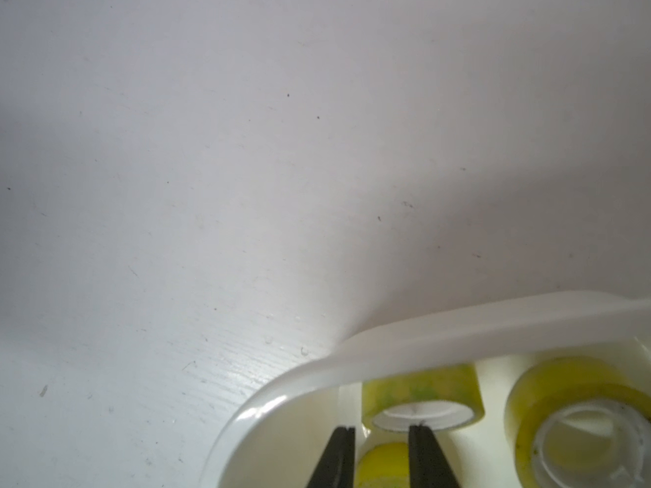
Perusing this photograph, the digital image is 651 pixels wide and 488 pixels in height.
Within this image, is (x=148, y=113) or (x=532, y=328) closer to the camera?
(x=532, y=328)

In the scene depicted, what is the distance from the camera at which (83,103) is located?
0.176 metres

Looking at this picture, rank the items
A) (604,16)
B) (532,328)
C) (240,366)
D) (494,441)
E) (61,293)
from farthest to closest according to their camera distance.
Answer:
(61,293), (240,366), (494,441), (604,16), (532,328)

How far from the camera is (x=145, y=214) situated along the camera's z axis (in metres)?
0.171

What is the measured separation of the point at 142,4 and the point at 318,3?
0.265 ft

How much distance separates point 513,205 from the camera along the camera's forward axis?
118mm

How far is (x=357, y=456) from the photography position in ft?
0.467

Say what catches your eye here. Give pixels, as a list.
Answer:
- transparent tape [382,465]
- storage box [467,330]

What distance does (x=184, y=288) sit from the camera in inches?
6.60

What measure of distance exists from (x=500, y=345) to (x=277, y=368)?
4.45 inches

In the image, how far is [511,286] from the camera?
121mm

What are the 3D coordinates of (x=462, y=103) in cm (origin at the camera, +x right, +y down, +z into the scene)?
(5.3, -5.0, 12.1)

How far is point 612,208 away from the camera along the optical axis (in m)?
0.107

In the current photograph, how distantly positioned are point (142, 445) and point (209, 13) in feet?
0.642

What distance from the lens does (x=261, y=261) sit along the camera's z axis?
0.504 ft

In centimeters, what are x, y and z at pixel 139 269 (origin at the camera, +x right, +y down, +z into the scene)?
(-8.7, 1.2, 17.5)

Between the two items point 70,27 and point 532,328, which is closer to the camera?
point 532,328
